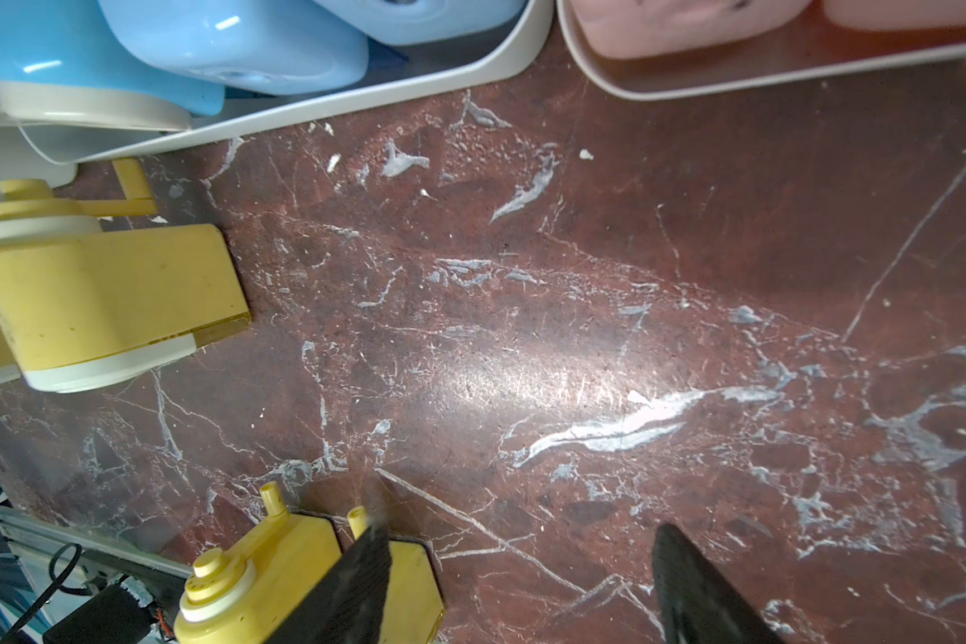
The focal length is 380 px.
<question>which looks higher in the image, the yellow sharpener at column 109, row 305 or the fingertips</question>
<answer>the yellow sharpener at column 109, row 305</answer>
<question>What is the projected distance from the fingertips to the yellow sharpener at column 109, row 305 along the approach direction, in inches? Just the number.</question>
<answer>3.7</answer>
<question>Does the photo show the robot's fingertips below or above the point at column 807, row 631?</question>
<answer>above</answer>
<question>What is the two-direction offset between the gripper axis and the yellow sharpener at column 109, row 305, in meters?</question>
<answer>left by 0.189 and up by 0.020</answer>
